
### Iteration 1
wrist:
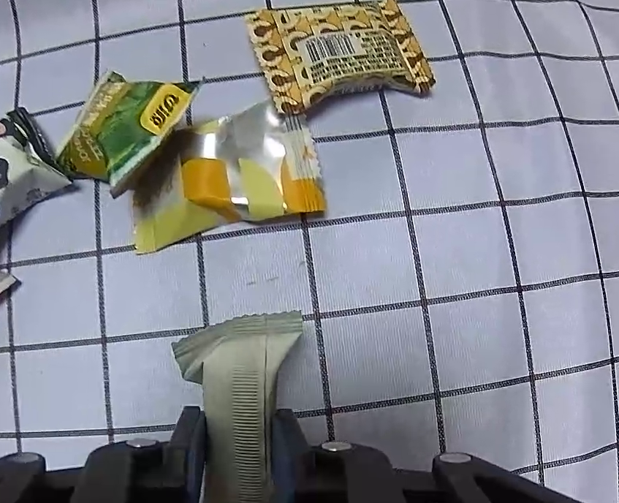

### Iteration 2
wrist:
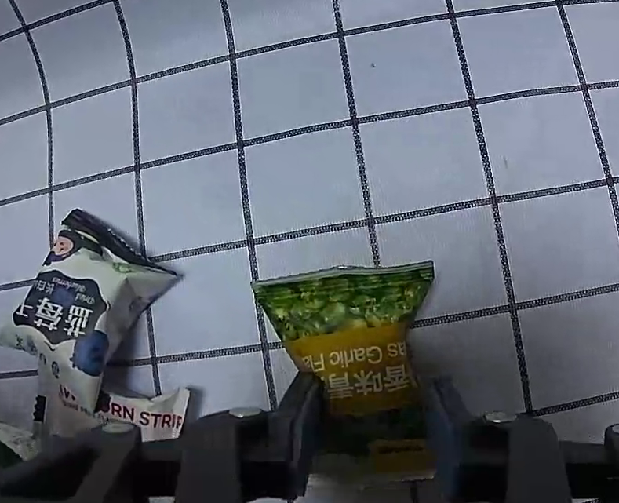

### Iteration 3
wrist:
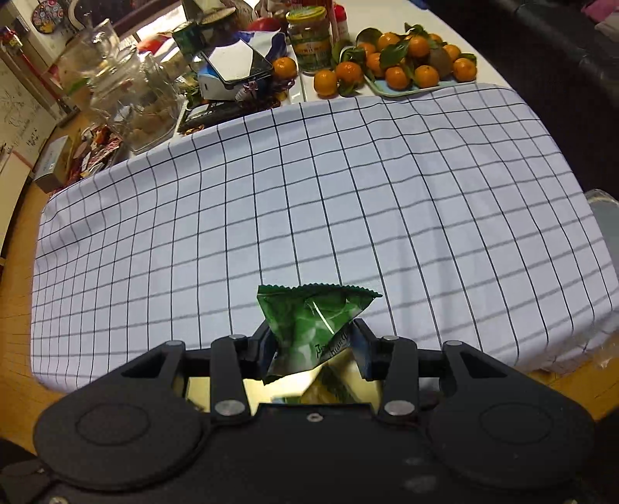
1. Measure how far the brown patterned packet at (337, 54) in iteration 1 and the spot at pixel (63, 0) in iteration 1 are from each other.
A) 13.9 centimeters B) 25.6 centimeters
A
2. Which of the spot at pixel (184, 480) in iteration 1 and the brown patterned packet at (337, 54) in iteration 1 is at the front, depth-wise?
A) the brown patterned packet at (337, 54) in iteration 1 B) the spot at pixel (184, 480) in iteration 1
B
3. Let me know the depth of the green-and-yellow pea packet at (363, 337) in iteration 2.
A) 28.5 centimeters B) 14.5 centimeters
B
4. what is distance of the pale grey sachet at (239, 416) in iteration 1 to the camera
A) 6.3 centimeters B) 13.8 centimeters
B
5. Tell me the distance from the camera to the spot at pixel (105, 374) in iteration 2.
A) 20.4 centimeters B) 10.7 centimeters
A
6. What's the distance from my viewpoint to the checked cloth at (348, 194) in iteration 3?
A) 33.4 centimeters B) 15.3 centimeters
A
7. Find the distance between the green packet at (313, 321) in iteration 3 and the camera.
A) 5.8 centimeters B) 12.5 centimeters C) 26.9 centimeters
B
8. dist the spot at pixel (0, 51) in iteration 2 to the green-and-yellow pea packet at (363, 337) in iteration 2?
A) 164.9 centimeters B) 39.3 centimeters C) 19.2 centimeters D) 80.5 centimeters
C
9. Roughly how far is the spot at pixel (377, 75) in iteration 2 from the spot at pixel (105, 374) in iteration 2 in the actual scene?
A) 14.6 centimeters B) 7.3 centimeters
A
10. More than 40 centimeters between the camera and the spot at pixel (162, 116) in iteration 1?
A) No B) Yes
A
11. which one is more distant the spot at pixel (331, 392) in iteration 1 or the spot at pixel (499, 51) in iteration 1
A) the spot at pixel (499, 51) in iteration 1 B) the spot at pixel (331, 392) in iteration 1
A
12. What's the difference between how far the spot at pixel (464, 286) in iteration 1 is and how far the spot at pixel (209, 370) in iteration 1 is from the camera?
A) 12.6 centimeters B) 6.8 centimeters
B
